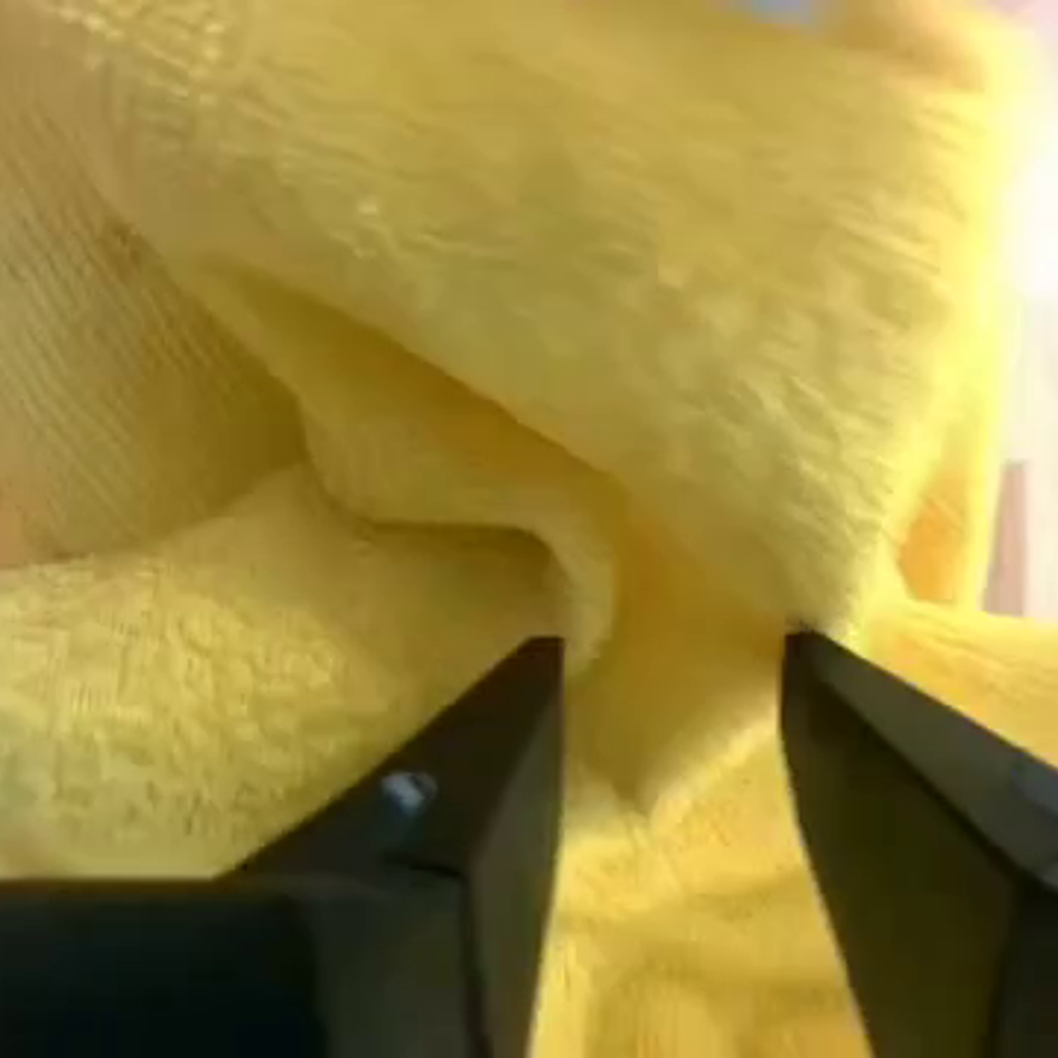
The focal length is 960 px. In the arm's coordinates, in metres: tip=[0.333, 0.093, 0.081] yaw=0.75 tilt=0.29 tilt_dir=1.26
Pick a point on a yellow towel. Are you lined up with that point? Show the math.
Yellow towel: pixel (456, 310)
Spot straight below the gripper: (697, 684)
Error right in the image ~ -0.026 m
Error up in the image ~ 0.042 m
Image right, in the arm's axes = (cos(yaw), sin(yaw)) = (cos(0.75), sin(0.75)) = (0.732, 0.682)
Image up, in the arm's axes = (-sin(yaw), cos(yaw)) = (-0.682, 0.732)
Move = error right * image right + error up * image up = -0.026 * (0.732, 0.682) + 0.042 * (-0.682, 0.732) = (-0.048, 0.013) m
Target = tip + move = (0.333, 0.093) + (-0.048, 0.013) = (0.285, 0.106) m
Length of the move = sqrt((-0.048)**2 + 0.013**2) = 0.050 m
Lined up (within 0.02 m)? 0.050 >= 0.02, so no
